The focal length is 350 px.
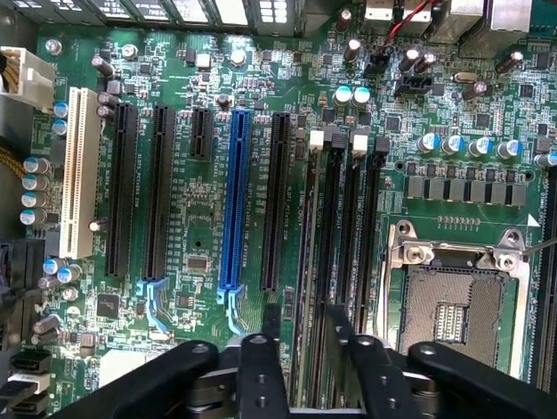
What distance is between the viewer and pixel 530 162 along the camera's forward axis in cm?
18.1

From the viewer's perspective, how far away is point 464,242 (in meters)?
0.18

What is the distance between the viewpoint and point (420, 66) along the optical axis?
0.580ft

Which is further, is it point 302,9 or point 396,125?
point 396,125

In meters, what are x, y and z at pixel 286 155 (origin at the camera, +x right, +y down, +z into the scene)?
(0.004, -0.027, 0.180)

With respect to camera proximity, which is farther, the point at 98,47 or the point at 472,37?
the point at 98,47

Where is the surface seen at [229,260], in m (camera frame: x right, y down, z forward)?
(-0.025, 0.026, 0.179)

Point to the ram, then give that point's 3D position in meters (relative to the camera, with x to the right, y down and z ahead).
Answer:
[318,353], at (0.021, 0.075, 0.182)

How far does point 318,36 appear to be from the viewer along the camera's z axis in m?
0.18

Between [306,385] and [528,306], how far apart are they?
123 mm

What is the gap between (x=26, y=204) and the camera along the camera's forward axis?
18.0 centimetres

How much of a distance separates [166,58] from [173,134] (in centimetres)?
4.1

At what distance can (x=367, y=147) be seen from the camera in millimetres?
182

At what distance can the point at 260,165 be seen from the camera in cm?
18.5

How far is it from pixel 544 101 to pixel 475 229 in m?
0.07

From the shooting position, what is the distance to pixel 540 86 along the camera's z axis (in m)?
0.18

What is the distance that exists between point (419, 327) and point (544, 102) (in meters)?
0.13
